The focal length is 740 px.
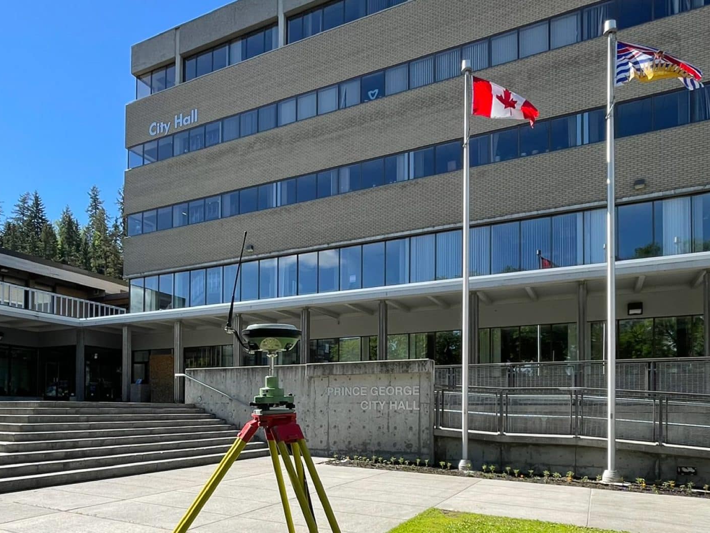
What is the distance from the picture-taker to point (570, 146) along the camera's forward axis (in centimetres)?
2285

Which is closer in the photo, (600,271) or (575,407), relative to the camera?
(575,407)

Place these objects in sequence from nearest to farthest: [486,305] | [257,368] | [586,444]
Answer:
[586,444] < [257,368] < [486,305]

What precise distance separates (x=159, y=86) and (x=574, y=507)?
96.3 feet

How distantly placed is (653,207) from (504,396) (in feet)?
31.0

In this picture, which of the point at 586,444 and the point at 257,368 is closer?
the point at 586,444

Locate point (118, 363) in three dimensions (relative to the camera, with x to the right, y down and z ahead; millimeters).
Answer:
(-11209, 4571, 34732)

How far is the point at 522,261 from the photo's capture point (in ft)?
76.0

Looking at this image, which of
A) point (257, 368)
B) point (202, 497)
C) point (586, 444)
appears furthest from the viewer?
point (257, 368)

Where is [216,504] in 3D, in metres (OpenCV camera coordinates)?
(-1.89, 3.24, 10.07)

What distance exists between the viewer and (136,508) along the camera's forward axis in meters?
9.67

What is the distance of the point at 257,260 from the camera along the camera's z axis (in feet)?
96.3

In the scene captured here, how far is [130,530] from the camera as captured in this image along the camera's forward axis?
8.23 meters

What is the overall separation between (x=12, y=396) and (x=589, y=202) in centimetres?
2407

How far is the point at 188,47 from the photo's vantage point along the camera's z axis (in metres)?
33.0

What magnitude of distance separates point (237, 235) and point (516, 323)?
1198cm

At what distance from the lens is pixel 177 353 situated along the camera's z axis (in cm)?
2752

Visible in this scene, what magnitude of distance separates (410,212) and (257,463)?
1241 cm

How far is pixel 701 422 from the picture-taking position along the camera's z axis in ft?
42.9

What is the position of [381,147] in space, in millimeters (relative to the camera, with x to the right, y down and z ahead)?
(930, -4217, 26534)

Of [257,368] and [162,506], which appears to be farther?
[257,368]

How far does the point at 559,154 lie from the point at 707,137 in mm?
4062

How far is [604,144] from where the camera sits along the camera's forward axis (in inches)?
874
